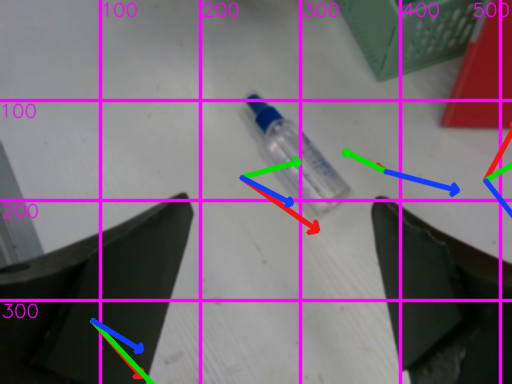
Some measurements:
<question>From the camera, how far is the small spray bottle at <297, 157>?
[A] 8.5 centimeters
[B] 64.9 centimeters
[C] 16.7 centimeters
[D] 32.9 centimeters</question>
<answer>D</answer>
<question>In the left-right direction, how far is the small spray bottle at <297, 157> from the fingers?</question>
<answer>Right by 0.6 centimeters</answer>
